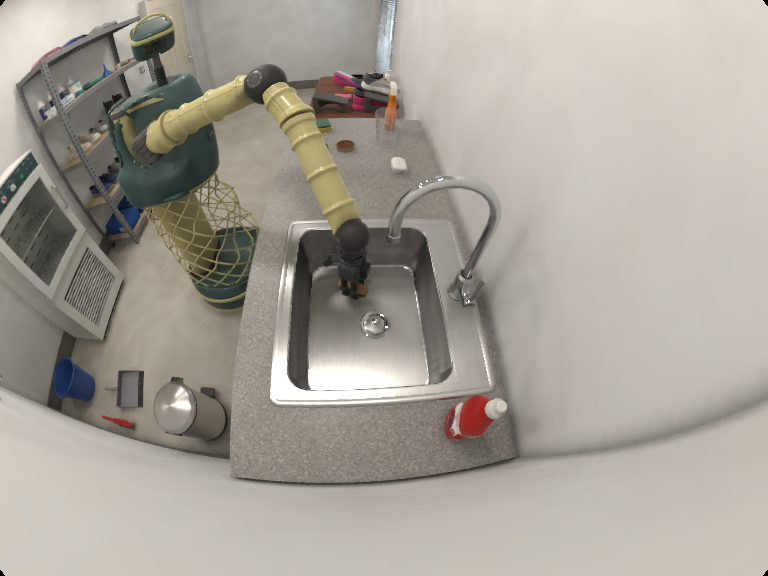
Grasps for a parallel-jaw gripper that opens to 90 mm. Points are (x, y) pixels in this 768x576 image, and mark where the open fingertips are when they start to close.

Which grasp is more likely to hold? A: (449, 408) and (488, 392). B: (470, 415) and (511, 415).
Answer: B

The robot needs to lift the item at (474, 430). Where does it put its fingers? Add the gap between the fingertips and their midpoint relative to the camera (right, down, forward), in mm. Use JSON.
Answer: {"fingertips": [[479, 391], [504, 429]], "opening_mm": 73, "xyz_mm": [165, 187, 390]}

